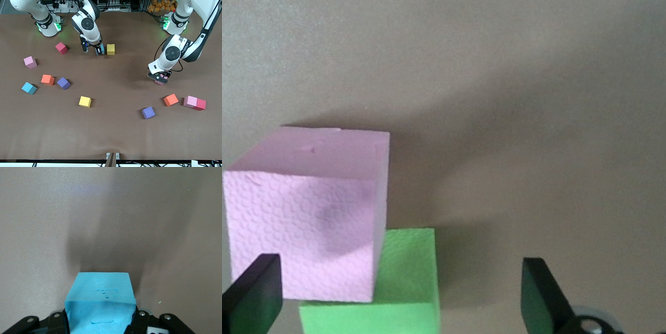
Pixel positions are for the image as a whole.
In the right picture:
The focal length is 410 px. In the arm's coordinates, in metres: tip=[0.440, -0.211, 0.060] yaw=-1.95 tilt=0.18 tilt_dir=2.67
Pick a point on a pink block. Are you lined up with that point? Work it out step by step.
Pink block: at (308, 214)
Going straight down, the gripper lands at: (411, 202)
Offset right in the image ≈ -0.038 m
Offset up in the image ≈ 0.025 m (as if seen from straight overhead; perspective puts the point's pixel below the landing spot)
Image right, in the arm's axes = (cos(yaw), sin(yaw)) = (cos(-1.95), sin(-1.95)) = (-0.370, -0.929)
Image up, in the arm's axes = (-sin(yaw), cos(yaw)) = (0.929, -0.370)
Move = offset right × image right + offset up × image up = -0.038 × (-0.370, -0.929) + 0.025 × (0.929, -0.370) = (0.037, 0.026) m
New position = tip + move = (0.440, -0.211) + (0.037, 0.026) = (0.477, -0.185) m
Distance to move = √(0.037² + 0.026²) = 0.045 m
Lined up (within 0.02 m)? 0.045 ≥ 0.02, so no
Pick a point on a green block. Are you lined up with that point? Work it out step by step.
Green block: at (372, 325)
Going straight down, the gripper lands at: (411, 202)
Offset right in the image ≈ -0.016 m
Offset up in the image ≈ -0.035 m
Image right, in the arm's axes = (cos(yaw), sin(yaw)) = (cos(-1.95), sin(-1.95)) = (-0.370, -0.929)
Image up, in the arm's axes = (-sin(yaw), cos(yaw)) = (0.929, -0.370)
Move = offset right × image right + offset up × image up = -0.016 × (-0.370, -0.929) + (-0.035) × (0.929, -0.370) = (-0.027, 0.028) m
New position = tip + move = (0.440, -0.211) + (-0.027, 0.028) = (0.413, -0.183) m
Distance to move = √((-0.027)² + 0.028²) = 0.039 m
Lined up (within 0.02 m)? 0.039 ≥ 0.02, so no
